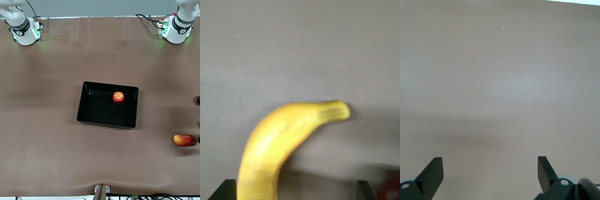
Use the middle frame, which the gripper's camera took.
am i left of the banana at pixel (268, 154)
No.

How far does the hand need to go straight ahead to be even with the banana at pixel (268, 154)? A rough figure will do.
2 centimetres ahead.

